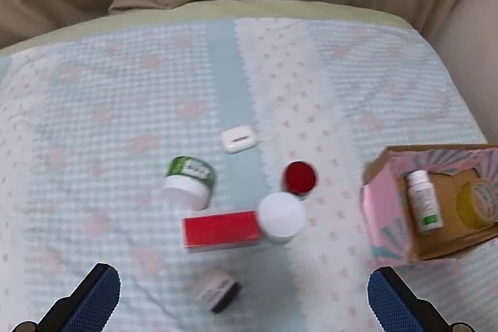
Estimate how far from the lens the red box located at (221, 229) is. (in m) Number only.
0.392
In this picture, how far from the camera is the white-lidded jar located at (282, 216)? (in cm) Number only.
40.9
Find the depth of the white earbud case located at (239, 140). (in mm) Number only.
475
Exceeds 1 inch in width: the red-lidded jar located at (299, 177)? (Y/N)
Y.
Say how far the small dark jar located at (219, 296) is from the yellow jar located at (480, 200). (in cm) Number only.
50.1
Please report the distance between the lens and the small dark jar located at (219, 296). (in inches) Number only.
13.9
